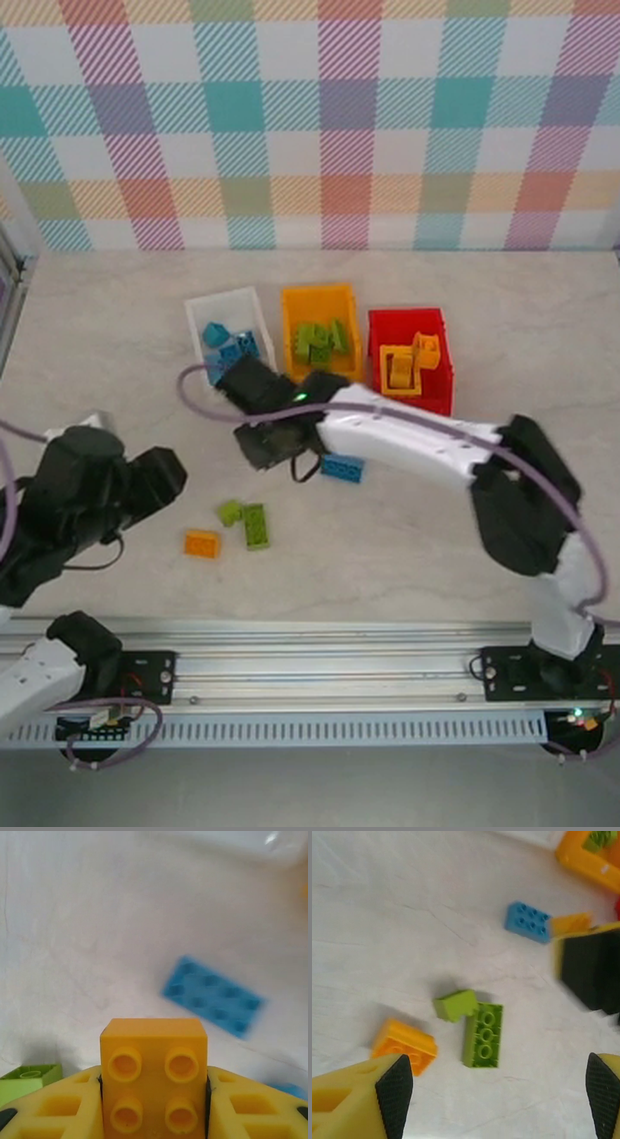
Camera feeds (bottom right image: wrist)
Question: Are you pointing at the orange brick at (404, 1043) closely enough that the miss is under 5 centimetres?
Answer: no

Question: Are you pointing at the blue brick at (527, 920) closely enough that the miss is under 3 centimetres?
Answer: no

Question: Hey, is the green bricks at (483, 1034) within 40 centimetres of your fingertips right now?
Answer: yes

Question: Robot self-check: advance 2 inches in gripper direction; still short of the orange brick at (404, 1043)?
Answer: yes

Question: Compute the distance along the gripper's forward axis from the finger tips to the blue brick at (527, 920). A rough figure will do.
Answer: 26 centimetres

